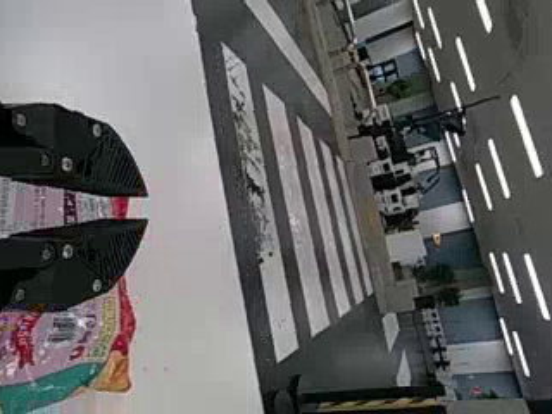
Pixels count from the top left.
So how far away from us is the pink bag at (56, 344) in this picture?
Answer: 22.7 centimetres
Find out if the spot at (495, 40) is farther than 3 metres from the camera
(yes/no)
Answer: yes
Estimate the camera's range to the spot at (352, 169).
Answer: 686.7 centimetres
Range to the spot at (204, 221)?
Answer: 50.1 centimetres
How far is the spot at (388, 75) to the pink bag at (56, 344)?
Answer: 1563.0 centimetres
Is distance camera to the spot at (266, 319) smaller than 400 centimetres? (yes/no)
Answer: yes
